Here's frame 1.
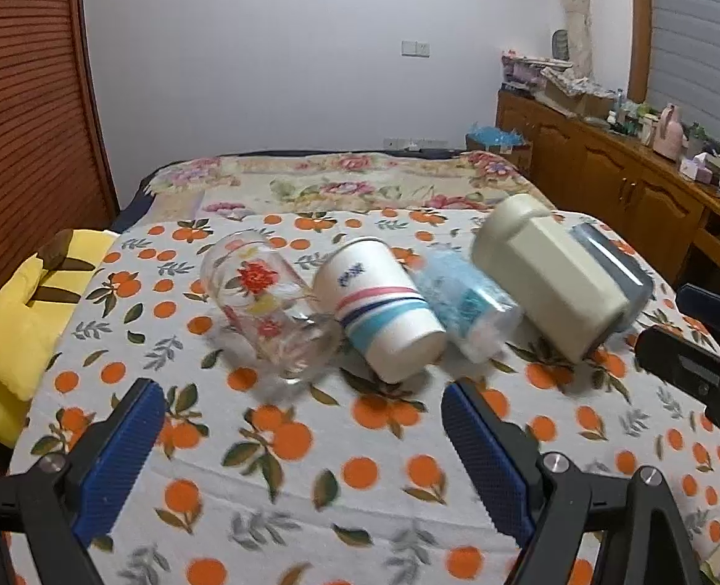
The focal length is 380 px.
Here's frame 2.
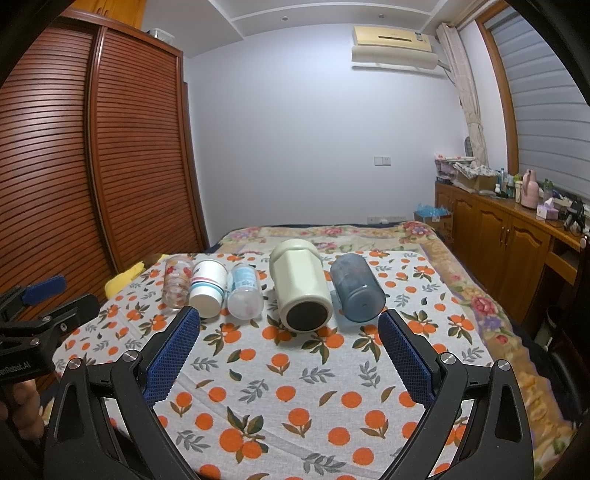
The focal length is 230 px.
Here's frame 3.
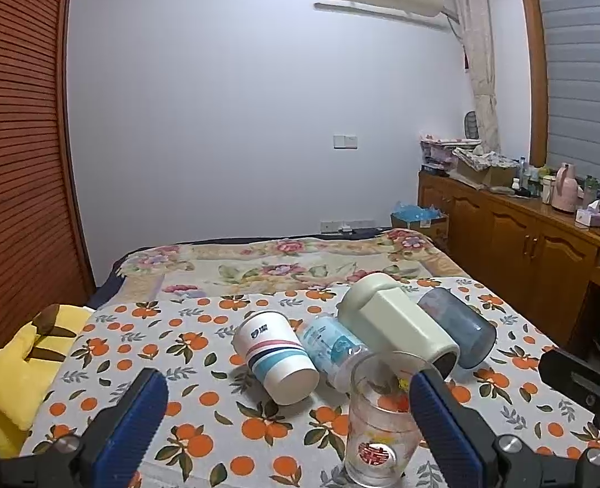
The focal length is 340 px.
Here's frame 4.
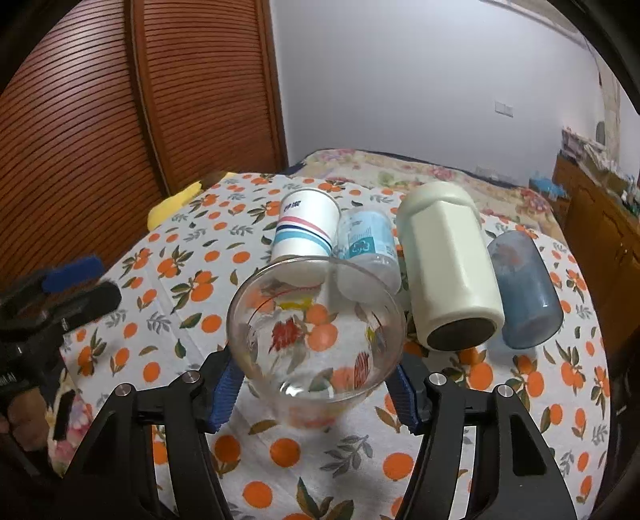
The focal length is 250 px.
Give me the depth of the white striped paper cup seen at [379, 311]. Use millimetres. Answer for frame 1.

Around 236 millimeters.

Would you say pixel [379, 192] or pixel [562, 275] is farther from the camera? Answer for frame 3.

Pixel [379, 192].

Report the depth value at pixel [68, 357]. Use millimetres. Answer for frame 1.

Around 231 millimeters.

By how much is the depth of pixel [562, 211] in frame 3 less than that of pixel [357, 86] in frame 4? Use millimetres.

276 millimeters.

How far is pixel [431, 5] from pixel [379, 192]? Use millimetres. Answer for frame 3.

Around 1537 millimeters.

